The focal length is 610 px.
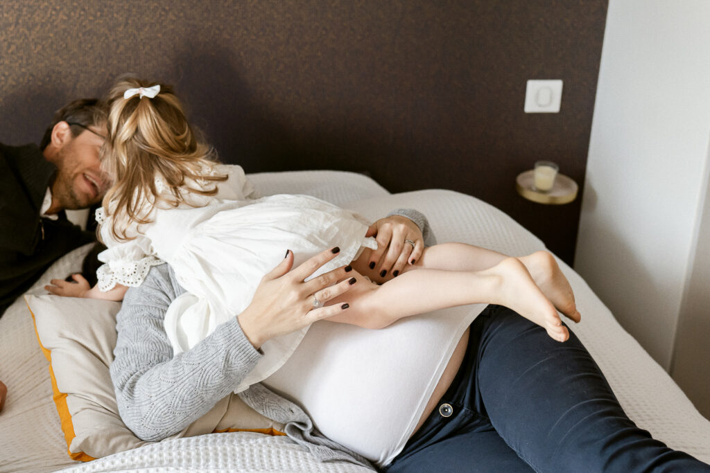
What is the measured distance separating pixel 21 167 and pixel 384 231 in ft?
3.16

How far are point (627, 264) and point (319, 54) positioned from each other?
120 cm

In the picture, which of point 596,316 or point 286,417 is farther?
point 596,316

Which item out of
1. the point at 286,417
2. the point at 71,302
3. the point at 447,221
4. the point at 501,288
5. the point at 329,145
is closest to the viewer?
the point at 501,288

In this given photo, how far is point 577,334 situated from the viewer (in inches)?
53.5

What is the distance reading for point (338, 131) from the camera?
80.8 inches

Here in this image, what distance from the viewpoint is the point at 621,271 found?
6.56ft

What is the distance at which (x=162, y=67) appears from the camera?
6.09 feet

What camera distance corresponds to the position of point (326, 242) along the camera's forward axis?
3.92 ft

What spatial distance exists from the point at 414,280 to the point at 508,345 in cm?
21

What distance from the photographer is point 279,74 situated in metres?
1.92

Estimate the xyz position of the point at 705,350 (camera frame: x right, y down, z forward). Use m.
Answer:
(0.96, 0.31, 1.66)

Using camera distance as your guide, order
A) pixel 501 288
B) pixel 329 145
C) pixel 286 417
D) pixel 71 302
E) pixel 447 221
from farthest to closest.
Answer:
pixel 329 145 > pixel 447 221 > pixel 71 302 > pixel 286 417 > pixel 501 288

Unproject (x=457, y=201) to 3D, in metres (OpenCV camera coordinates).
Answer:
(0.30, -0.10, 1.75)

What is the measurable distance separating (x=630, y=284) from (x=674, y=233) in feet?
0.98

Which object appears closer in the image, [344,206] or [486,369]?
[486,369]

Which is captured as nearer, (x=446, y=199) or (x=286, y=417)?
(x=286, y=417)

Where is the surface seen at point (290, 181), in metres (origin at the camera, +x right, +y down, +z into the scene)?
(-0.20, -0.17, 1.89)

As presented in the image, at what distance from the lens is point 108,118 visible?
1374mm

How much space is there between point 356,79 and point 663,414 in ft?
4.31

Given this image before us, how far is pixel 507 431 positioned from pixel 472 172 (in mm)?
1299

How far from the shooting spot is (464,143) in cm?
213

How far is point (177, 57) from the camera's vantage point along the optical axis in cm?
185
